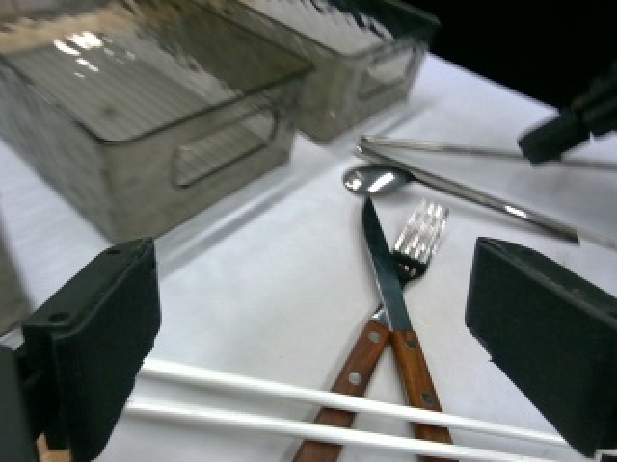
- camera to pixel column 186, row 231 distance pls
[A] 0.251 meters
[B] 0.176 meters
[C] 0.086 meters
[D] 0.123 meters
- [A]
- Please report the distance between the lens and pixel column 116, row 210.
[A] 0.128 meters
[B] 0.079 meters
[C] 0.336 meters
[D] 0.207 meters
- [D]
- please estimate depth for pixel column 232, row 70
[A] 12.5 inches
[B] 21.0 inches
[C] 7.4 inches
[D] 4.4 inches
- [A]
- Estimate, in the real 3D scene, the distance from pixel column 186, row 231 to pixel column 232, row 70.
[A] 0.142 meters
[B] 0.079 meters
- [A]
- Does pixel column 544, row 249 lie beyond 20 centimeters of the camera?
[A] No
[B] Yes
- [B]
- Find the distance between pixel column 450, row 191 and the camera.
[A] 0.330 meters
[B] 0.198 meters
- [A]
